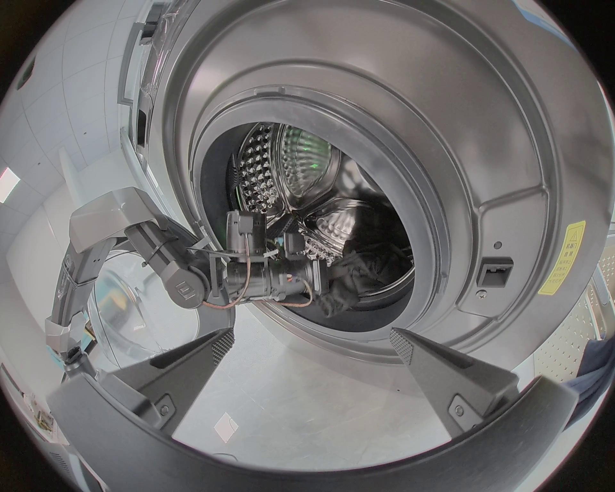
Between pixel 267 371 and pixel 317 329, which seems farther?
pixel 267 371

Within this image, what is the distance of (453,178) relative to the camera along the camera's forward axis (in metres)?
0.062

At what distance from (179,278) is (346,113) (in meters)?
0.226

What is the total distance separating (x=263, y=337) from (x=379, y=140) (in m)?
0.775

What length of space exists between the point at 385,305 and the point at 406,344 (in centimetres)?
15.1

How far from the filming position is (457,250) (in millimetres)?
79

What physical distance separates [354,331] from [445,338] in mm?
119

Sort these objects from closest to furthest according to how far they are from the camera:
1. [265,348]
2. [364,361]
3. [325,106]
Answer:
[325,106], [364,361], [265,348]

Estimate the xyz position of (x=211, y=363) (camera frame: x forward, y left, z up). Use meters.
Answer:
(0.067, 0.050, -0.061)

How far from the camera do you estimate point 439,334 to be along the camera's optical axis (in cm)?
12.5

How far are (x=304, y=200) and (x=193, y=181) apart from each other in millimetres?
350

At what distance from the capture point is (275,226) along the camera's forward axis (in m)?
0.486

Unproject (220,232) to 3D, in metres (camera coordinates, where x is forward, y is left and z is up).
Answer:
(0.263, 0.148, 0.023)

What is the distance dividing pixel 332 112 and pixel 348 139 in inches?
0.65

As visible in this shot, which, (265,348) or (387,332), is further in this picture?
(265,348)

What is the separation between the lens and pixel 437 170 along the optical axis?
0.064 m

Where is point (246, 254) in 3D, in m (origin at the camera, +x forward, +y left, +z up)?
(0.200, 0.076, -0.010)

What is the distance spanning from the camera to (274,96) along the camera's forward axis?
76 mm

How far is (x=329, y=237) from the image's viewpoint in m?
0.509

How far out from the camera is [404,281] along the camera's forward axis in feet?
0.662

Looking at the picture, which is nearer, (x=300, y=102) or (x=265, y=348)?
(x=300, y=102)

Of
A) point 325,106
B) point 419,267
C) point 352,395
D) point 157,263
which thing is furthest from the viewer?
point 352,395

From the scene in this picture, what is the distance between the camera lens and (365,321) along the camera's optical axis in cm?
21.3
